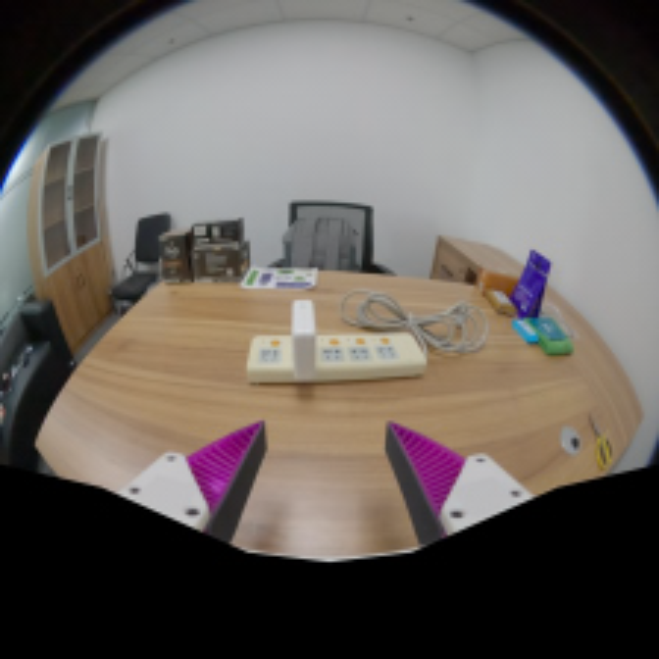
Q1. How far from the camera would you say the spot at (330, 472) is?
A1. 0.25 m

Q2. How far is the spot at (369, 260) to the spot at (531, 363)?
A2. 0.93 m

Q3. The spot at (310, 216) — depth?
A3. 1.17 m

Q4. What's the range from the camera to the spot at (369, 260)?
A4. 1.22 m

